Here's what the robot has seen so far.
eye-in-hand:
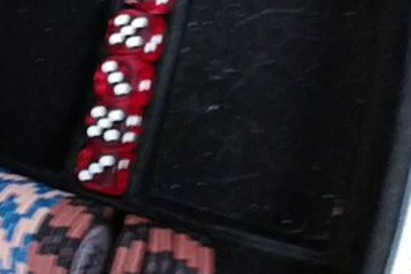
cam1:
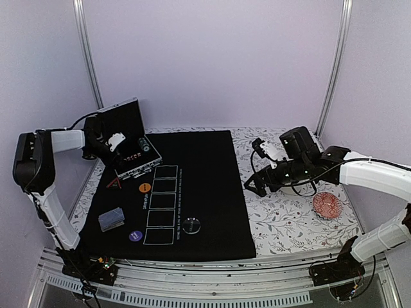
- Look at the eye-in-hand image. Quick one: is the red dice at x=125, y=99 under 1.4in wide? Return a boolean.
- true
